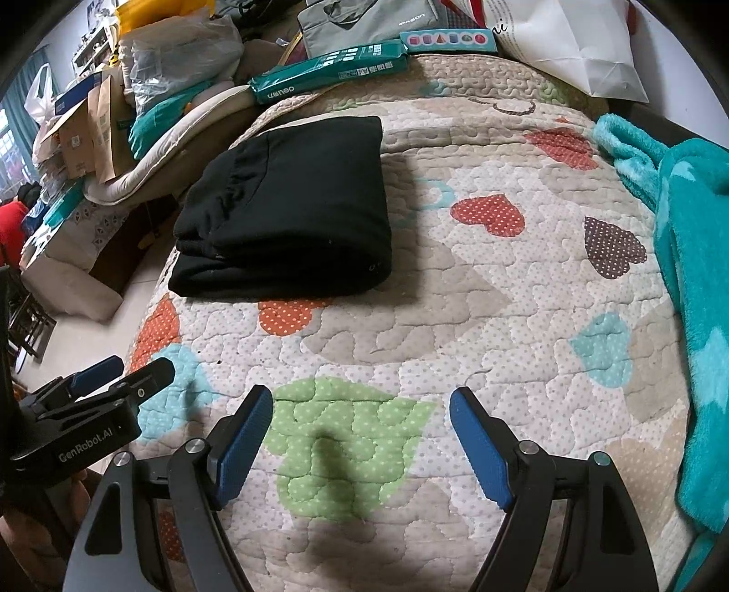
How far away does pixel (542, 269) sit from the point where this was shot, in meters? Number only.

0.170

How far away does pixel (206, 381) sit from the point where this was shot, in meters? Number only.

0.166

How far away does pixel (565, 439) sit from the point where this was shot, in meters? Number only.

0.108

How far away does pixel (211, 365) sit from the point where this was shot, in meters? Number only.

0.174

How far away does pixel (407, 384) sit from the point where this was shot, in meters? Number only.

0.146

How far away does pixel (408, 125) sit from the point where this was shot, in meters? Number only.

0.269

